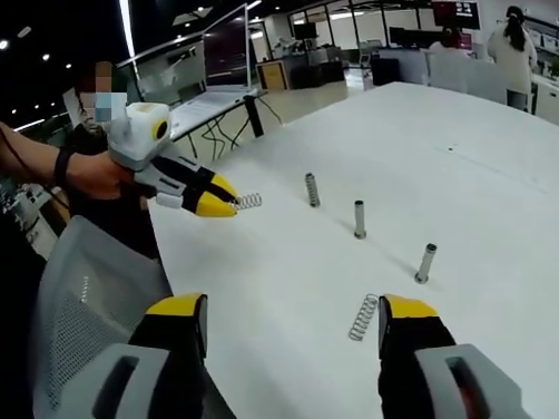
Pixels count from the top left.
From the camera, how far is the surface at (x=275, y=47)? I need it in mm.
about 4566 mm

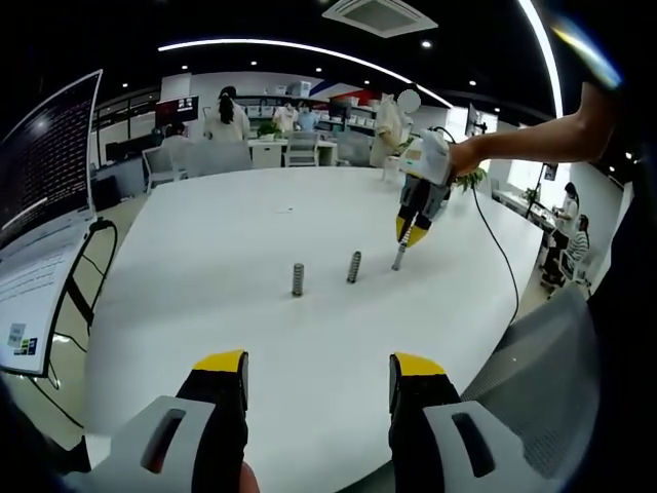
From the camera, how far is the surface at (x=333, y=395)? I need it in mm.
about 202 mm

